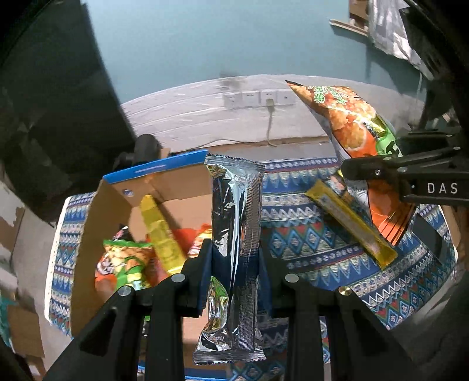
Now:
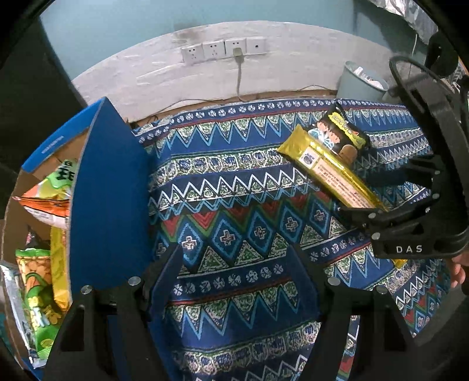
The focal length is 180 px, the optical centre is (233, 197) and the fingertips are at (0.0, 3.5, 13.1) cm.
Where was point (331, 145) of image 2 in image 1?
[338, 191]
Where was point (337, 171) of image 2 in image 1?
[340, 208]
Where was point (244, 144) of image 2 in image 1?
[286, 189]
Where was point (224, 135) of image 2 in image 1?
[273, 182]
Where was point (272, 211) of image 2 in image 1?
[301, 230]
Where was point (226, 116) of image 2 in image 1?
[274, 169]
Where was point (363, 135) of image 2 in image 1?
[361, 183]
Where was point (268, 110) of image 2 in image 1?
[300, 167]
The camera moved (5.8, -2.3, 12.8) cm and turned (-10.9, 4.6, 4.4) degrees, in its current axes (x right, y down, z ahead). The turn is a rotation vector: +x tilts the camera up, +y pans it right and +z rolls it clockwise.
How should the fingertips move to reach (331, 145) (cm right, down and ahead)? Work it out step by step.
In image 1: (338, 191)
Lens distortion: too large to triangulate
Depth by eye ~ 19.4 cm
Right of the camera ~ 12.2 cm
Down from the camera ~ -6.5 cm
Offset = (right, down, depth) - fingertips = (12.2, -6.5, 19.4) - (0.0, 3.5, 13.1) = (12.2, -10.0, 6.3) cm
Between the fingers? no
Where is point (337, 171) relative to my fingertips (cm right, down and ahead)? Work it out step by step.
In image 1: (340, 208)
Lens distortion: too large to triangulate
Depth by eye ~ 16.4 cm
Right of the camera ~ 10.8 cm
Down from the camera ~ -2.7 cm
Offset = (right, down, depth) - fingertips = (10.8, -2.7, 16.4) - (0.0, 3.5, 13.1) = (10.8, -6.2, 3.3) cm
Between the fingers? no
